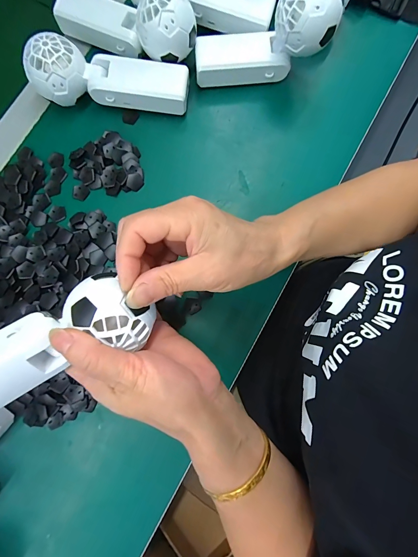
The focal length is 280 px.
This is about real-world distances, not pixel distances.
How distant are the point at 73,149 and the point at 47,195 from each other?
62 millimetres

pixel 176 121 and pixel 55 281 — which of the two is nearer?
pixel 55 281

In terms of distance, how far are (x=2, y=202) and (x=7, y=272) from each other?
84mm

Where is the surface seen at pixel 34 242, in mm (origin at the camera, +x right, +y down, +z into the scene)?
(-190, -39, 303)

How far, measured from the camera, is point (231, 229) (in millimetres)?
181

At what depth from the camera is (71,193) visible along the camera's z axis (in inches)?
12.52

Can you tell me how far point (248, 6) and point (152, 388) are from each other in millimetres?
413

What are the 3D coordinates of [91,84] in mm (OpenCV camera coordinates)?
(-127, -211, 302)

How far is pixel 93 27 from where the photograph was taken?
31.7 cm

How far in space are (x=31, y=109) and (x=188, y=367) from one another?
0.364 meters

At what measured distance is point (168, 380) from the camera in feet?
0.577

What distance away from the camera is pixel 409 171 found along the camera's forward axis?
0.257m

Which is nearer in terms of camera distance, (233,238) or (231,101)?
(233,238)

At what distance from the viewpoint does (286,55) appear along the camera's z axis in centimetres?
30.7

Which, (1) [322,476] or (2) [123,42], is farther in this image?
(2) [123,42]

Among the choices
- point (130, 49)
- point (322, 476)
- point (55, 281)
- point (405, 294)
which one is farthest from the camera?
point (130, 49)

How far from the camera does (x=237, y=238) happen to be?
0.182 metres

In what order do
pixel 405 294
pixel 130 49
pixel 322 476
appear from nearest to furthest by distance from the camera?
pixel 322 476 → pixel 405 294 → pixel 130 49

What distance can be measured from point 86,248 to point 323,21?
1.060ft

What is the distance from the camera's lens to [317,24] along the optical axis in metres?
0.264

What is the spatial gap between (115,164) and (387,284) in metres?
0.299

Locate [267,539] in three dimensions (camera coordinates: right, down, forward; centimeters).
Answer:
(4.1, 18.4, 19.6)

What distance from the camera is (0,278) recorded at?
0.287m
